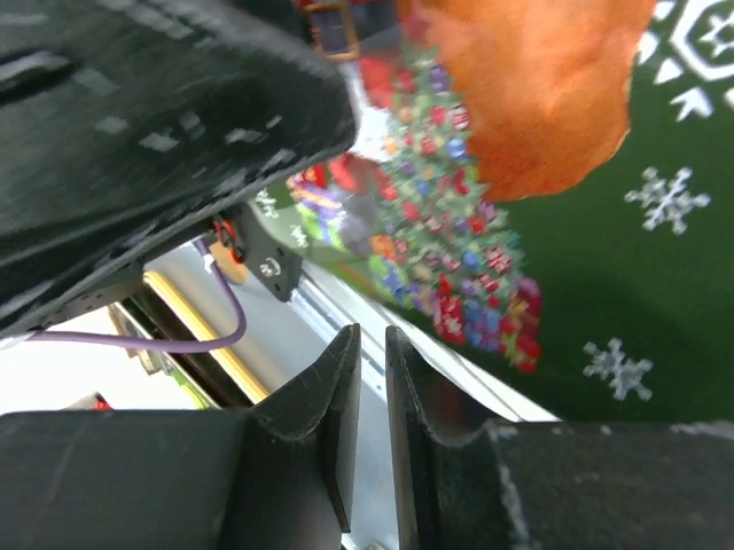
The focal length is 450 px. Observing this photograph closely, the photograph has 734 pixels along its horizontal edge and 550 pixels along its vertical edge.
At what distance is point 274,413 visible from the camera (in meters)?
0.078

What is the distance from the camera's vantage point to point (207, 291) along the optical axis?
1.507ft

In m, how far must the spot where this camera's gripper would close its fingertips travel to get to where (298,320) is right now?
0.194

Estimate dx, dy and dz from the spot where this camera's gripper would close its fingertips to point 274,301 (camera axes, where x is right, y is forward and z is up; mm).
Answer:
(-77, 201, 2)

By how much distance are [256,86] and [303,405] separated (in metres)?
0.054

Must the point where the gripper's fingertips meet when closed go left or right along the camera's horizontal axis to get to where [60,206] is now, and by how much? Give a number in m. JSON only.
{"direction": "left", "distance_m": 0.037}

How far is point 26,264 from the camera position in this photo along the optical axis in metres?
0.056

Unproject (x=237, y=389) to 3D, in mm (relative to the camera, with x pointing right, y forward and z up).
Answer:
(-150, 490, -117)

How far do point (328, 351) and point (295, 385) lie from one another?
2.7cm

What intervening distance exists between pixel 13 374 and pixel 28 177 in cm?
218.9

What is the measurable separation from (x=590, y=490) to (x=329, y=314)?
26.9 centimetres

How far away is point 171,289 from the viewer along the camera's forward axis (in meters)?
0.523

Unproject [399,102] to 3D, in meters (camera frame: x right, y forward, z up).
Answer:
(0.004, 0.077, 0.031)

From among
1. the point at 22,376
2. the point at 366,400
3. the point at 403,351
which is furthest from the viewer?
the point at 22,376

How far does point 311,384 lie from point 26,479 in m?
0.065

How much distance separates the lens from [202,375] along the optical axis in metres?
0.498

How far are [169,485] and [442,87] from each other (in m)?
0.063

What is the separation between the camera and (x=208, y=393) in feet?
1.606

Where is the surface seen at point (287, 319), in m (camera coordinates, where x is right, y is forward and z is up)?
(-0.069, 0.351, -0.029)

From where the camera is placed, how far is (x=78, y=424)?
1.32 inches

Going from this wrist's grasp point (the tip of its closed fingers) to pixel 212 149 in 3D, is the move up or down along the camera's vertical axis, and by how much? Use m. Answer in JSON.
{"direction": "up", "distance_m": 0.035}

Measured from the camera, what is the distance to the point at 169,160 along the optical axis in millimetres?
57

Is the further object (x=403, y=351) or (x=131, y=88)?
(x=403, y=351)

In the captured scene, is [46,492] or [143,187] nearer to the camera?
[46,492]

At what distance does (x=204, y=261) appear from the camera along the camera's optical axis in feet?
1.332

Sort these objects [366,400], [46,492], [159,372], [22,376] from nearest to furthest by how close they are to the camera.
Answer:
[46,492] → [366,400] → [159,372] → [22,376]

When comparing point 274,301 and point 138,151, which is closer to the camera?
point 138,151
